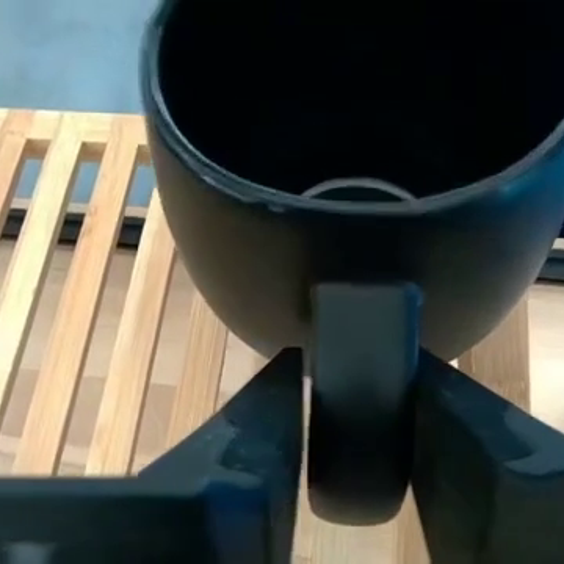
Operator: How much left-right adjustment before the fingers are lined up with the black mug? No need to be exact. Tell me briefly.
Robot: Approximately 0.01 meters right.
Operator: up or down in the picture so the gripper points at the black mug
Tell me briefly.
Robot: Up, in its own frame.
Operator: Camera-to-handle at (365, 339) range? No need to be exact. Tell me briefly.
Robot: Close to 0.08 meters.
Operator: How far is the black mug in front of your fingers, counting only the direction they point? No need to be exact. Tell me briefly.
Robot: Roughly 0.06 meters.
